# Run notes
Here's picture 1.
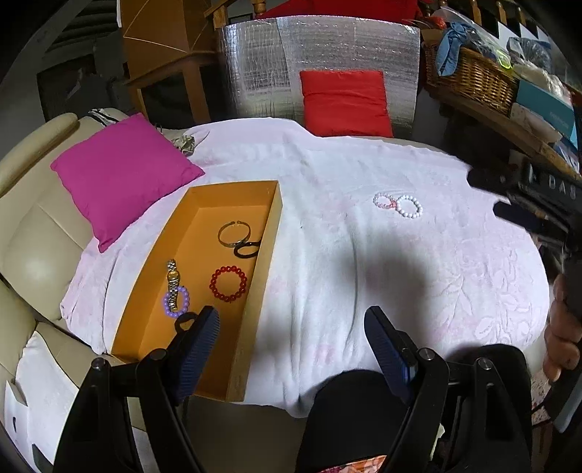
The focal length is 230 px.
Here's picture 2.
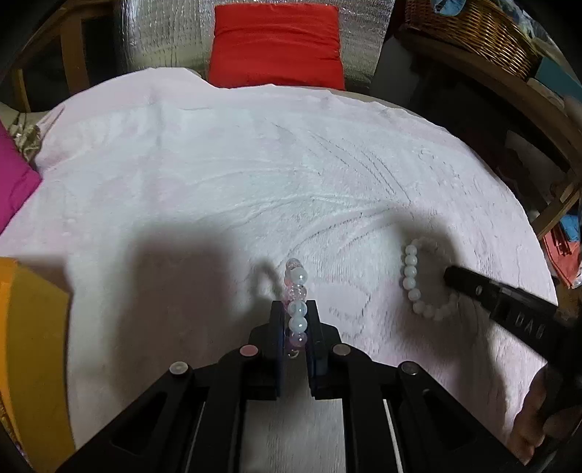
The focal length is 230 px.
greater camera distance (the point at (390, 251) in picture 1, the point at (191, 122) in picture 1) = point at (191, 122) in picture 1
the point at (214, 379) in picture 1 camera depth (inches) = 9
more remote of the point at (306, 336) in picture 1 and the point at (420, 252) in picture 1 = point at (420, 252) in picture 1
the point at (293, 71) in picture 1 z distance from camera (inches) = 36
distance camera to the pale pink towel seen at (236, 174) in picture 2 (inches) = 8
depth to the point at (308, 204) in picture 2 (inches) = 7
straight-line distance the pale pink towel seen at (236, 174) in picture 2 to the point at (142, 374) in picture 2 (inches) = 7
